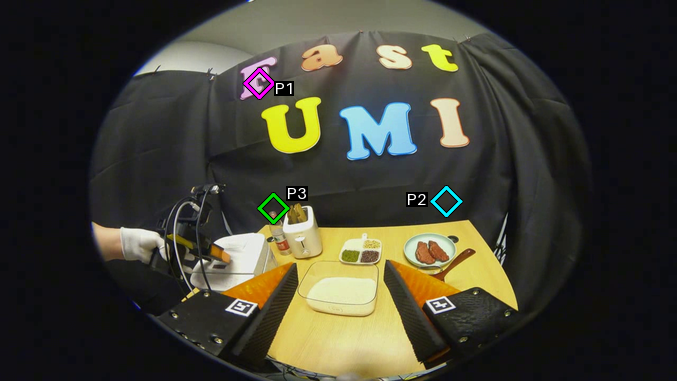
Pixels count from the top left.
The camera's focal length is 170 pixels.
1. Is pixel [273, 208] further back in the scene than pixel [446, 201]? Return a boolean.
True
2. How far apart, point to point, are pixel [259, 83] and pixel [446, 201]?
About 125.3 centimeters.
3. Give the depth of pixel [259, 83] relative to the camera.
About 69.2 centimeters.
